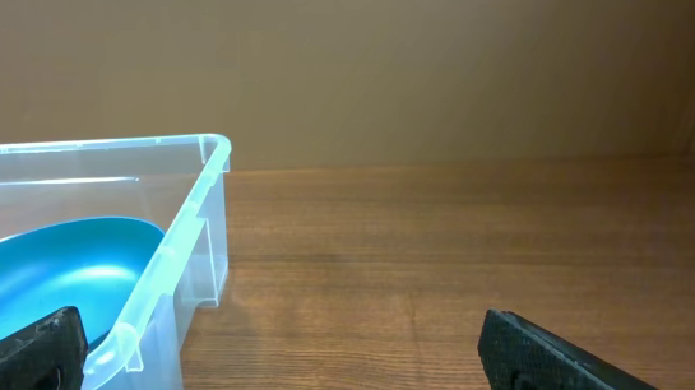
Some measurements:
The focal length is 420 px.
Check the distance from my fingertips to the blue bowl seen at <10, 293>. (in inches) Format: JSON
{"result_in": 14.2}
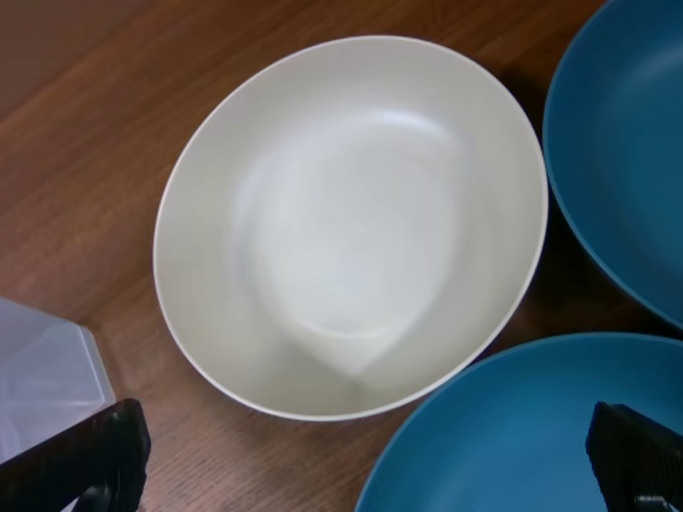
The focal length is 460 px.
Check the distance from my fingertips to the cream plate seen at <349, 226>. (in inches) Format: JSON
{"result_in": 7.4}
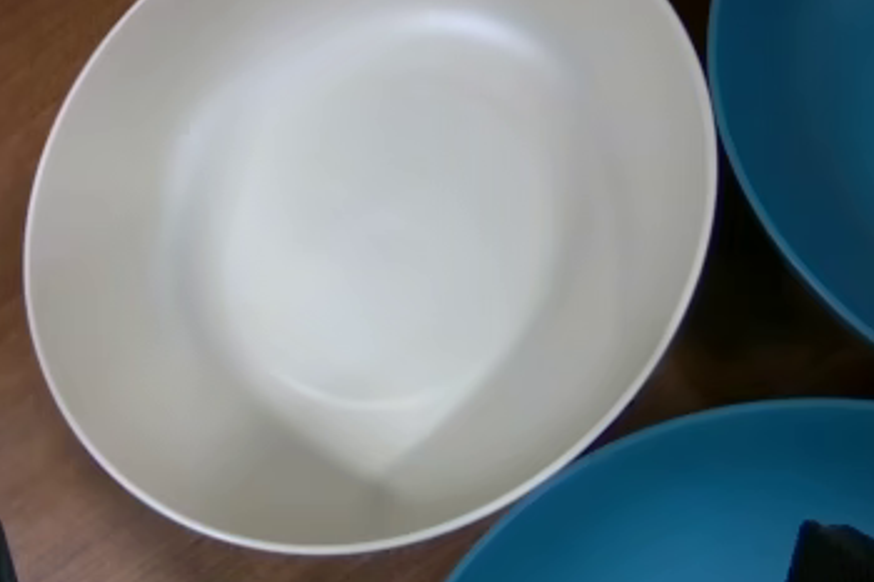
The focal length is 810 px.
Check the distance from my fingertips to the blue bowls seen at <727, 563>. (in inches) Format: JSON
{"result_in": 5.6}
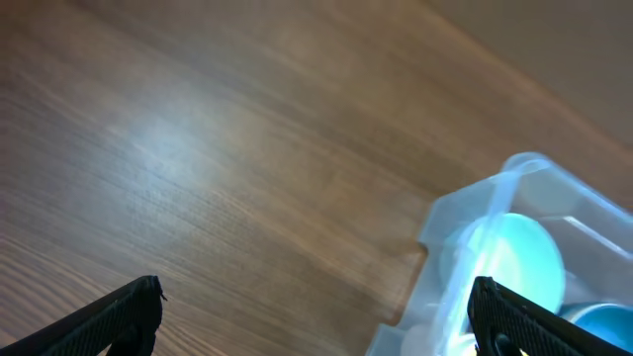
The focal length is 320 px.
Check the distance from my fingertips to the pale bowl seen at <519, 251>. (in inches) Format: JSON
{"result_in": 14.1}
